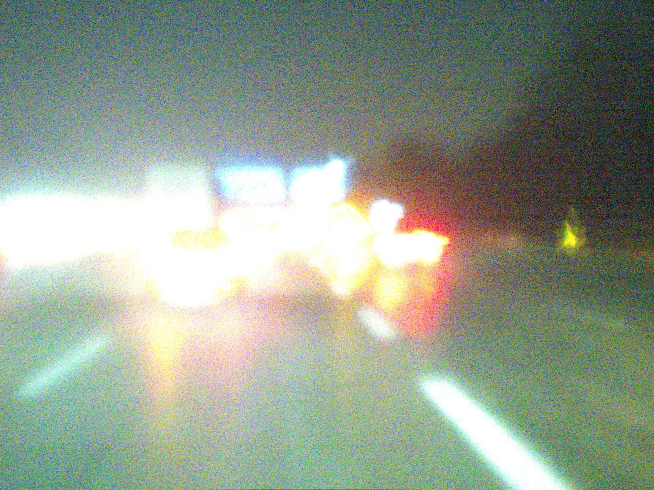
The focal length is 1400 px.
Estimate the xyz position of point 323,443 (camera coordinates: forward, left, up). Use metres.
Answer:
(9.89, 0.03, -1.39)

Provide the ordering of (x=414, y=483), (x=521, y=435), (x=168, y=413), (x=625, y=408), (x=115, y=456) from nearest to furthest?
(x=414, y=483), (x=115, y=456), (x=521, y=435), (x=168, y=413), (x=625, y=408)

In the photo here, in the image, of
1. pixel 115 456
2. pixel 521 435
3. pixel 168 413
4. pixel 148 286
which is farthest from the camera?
pixel 148 286

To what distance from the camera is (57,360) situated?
15295 mm

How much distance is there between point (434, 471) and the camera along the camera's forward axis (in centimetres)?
875

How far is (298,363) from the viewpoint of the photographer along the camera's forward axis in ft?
50.9

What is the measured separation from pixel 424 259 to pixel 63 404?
3111cm

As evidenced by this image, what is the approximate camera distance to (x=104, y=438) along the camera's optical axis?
997cm

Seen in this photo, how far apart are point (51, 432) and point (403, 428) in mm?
2632

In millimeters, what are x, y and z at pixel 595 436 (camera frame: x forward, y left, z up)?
(10253, -1955, -1387)

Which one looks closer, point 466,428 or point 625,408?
point 466,428

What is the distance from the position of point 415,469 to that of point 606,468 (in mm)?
1247

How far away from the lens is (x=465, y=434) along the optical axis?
10516mm

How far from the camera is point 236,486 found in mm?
8211

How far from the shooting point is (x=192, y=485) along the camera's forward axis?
8336 millimetres

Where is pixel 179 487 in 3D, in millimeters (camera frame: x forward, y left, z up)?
(8097, 855, -1395)

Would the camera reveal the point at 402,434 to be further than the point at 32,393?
No

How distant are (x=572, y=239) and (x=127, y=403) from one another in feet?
165

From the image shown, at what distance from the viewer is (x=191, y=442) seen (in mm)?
9906

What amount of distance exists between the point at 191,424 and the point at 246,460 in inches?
73.0

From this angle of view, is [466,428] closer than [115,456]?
No

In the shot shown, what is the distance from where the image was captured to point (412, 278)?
4230cm

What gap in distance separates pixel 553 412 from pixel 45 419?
164 inches
